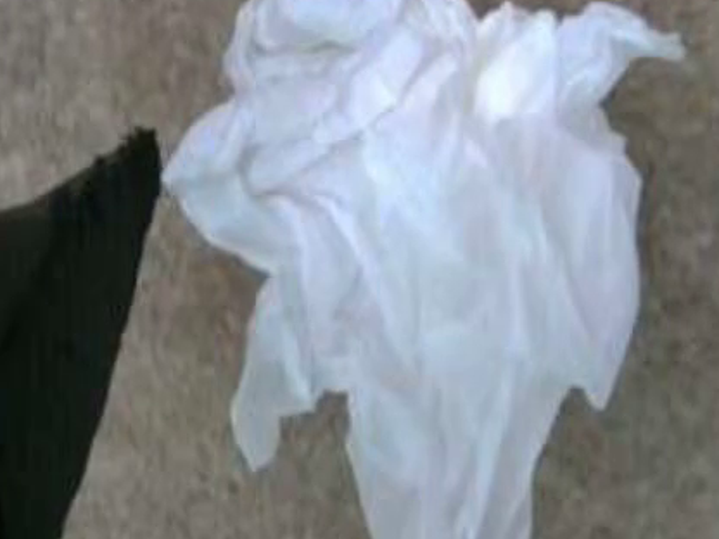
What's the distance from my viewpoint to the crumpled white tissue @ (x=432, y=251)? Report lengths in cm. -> about 12.8 centimetres
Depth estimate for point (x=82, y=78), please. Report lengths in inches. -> about 6.0 inches
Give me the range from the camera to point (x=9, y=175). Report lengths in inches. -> about 6.4 inches
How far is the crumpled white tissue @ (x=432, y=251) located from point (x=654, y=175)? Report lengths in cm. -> about 3.4 centimetres
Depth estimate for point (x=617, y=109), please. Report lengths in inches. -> about 4.8 inches
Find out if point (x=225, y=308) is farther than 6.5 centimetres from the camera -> yes
